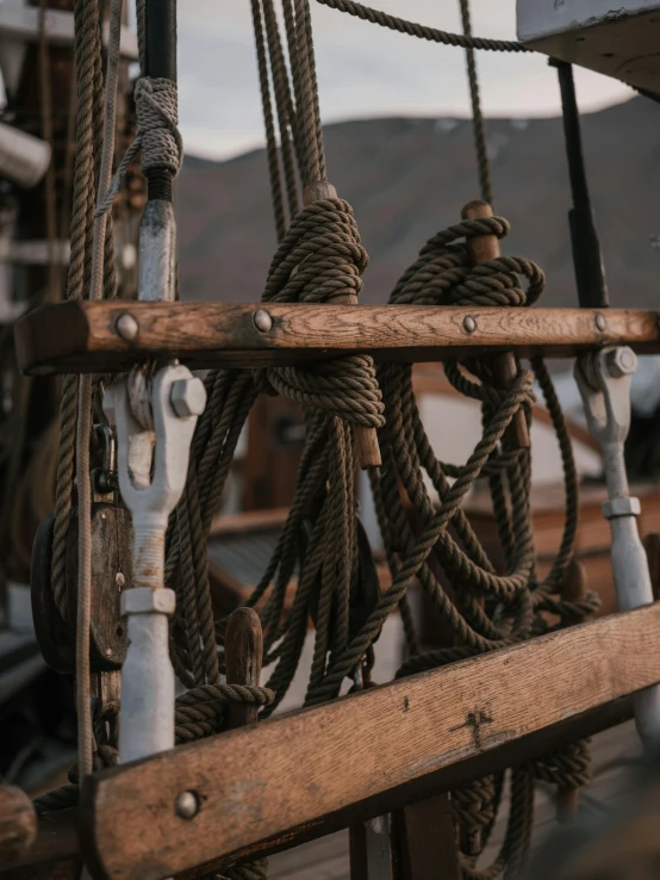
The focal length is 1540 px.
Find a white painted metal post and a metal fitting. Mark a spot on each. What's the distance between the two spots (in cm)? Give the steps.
White painted metal post: at (149, 534), depth ≈ 185.0 cm
Metal fitting: at (148, 601), depth ≈ 182.7 cm
Difference across the image ≈ 7.8 cm
Depth difference = 185.0 - 182.7 = 2.3 cm
Straight-line distance = √(difference across the image² + depth difference²) = √(7.8² + 2.3²) = 8.1 cm
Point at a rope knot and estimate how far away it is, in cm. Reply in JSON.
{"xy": [324, 279], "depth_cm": 207.5}
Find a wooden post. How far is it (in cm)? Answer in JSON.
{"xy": [348, 299], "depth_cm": 207.1}
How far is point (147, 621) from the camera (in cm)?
183.4
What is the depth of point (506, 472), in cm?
260.6
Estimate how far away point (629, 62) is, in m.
2.64
